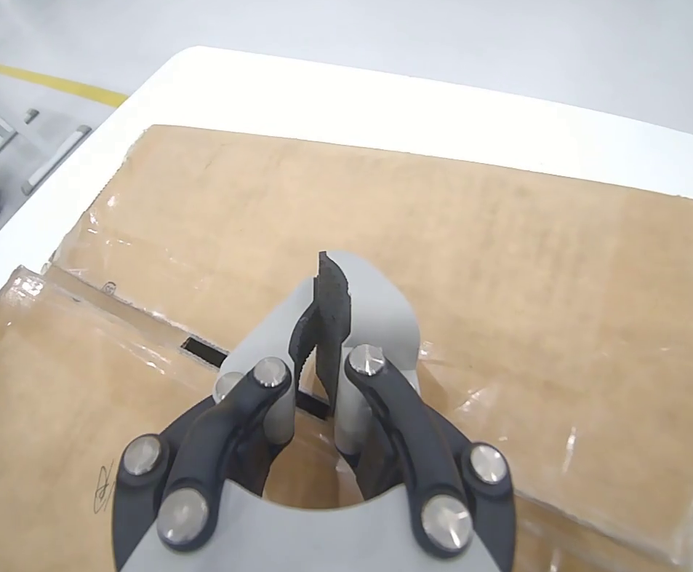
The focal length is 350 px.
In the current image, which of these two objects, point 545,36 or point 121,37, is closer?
point 545,36

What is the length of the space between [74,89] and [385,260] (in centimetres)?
276.9

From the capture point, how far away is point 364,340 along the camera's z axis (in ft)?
0.309

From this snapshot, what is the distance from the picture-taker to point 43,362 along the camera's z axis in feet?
0.516

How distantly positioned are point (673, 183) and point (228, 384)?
392mm

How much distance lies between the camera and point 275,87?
483 millimetres

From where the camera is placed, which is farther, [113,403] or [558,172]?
[558,172]

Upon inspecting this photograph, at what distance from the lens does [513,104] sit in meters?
0.370

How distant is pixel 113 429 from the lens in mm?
136

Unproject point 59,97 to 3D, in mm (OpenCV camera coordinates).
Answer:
(-1795, -1177, 1961)

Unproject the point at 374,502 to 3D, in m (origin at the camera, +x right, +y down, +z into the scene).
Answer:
(0.005, 0.038, 0.062)

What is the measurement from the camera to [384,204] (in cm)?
15.4

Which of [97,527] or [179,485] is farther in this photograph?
[97,527]

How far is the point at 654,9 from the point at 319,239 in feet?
6.200

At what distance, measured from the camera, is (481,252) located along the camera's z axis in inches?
5.29

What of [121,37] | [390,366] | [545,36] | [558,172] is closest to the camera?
[390,366]

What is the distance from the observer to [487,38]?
1328 mm

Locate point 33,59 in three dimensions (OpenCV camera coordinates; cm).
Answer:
(-246.7, -179.0, 239.9)

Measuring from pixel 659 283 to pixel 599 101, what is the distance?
134.4cm

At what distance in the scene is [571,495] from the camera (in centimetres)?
10.0

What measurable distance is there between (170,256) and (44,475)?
0.109 m

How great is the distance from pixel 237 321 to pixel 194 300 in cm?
2.7

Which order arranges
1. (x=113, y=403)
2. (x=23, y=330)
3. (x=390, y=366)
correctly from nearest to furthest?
1. (x=390, y=366)
2. (x=113, y=403)
3. (x=23, y=330)
